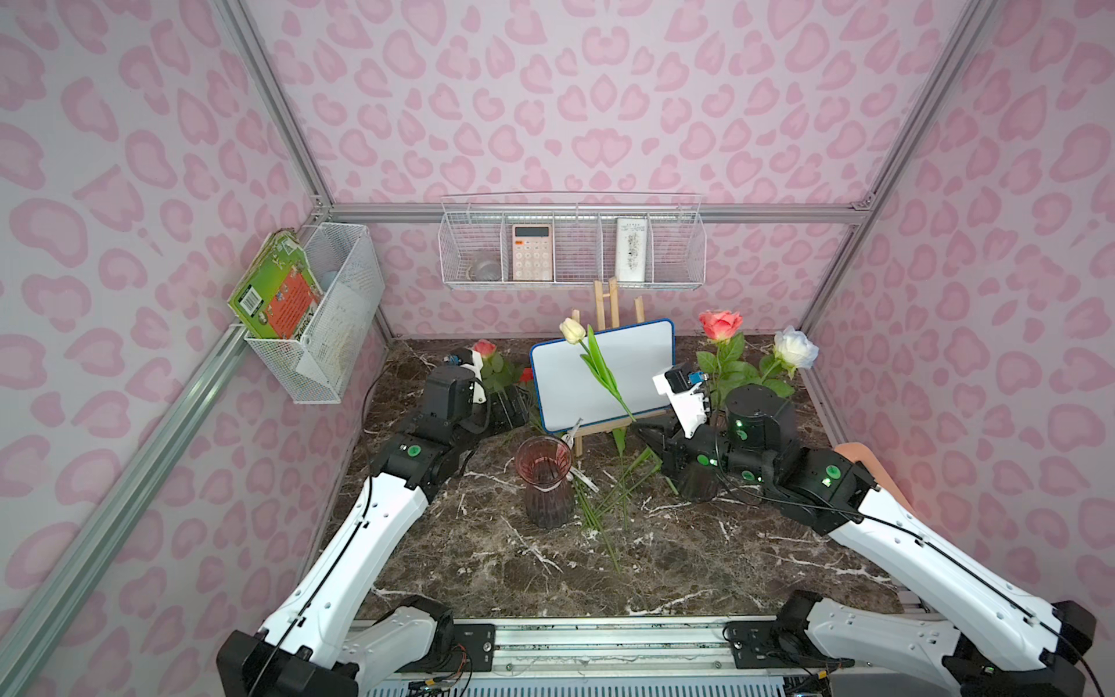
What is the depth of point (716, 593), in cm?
80.5
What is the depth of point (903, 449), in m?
0.92
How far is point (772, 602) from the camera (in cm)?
79.5
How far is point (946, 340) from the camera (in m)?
0.81
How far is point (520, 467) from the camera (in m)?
0.75
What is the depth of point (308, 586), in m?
0.42
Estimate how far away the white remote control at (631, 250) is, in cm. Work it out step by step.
Edges: (631, 218), (631, 283)
Physical size ≈ 13.6 cm
Size in pixels = 283 - 218 = 65 px
Focal length ≈ 430 px
Depth = focal length · physical size / size in pixels = 430 · 13.6 / 65 = 90.0 cm
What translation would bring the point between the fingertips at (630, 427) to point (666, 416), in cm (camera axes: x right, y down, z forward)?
4.5, -2.0, -4.3
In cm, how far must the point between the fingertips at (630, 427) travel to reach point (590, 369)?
11.0
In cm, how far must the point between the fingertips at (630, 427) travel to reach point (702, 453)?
12.6
